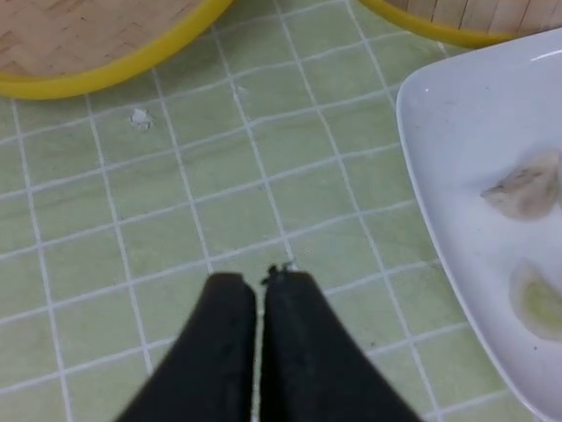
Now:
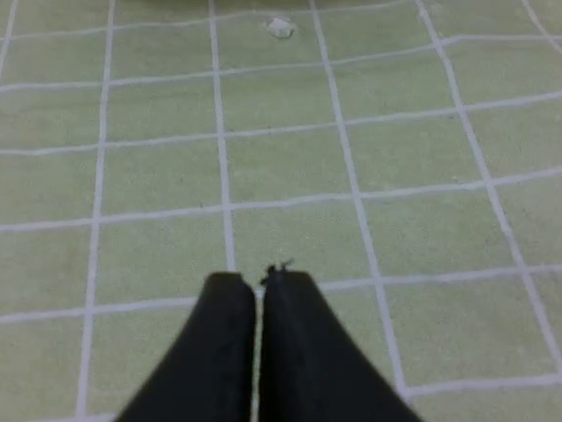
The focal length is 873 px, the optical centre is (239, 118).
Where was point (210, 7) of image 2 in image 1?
[88, 106]
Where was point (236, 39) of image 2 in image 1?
[112, 135]
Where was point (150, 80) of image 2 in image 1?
[59, 182]
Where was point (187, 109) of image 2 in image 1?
[89, 205]
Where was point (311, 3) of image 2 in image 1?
[158, 91]
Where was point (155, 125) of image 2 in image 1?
[71, 223]
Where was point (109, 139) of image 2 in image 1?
[43, 239]
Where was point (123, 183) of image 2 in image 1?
[60, 275]
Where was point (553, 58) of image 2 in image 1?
[320, 128]
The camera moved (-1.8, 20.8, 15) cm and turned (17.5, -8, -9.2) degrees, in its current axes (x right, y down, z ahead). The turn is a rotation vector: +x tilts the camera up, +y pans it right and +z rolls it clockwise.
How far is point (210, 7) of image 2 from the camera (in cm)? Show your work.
Same point in image 1: (88, 106)
Lens distortion: small
With the camera's turn undone = (88, 106) rotated by (-17.5, 8, 9.2) degrees = (190, 362)
Disparity in y = 362 - 7 = 355 px
Pixels from centre = 362 - 118 = 244 px
Depth = (focal length * move down - pixels from centre * move ahead) / disparity = (873 * 20.8 - 244 * 15) / 355 = (18158.4 - 3660) / 355 = 14498.4 / 355 = 40.8 cm
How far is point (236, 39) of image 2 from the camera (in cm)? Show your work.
Same point in image 1: (112, 135)
Lens distortion: small
With the camera's turn undone = (112, 135) rotated by (-17.5, 8, 9.2) degrees = (209, 398)
Disparity in y = 398 - 39 = 359 px
Pixels from centre = 398 - 118 = 280 px
Depth = (focal length * move down - pixels from centre * move ahead) / disparity = (873 * 20.8 - 280 * 15) / 359 = (18158.4 - 4200) / 359 = 13958.4 / 359 = 38.9 cm
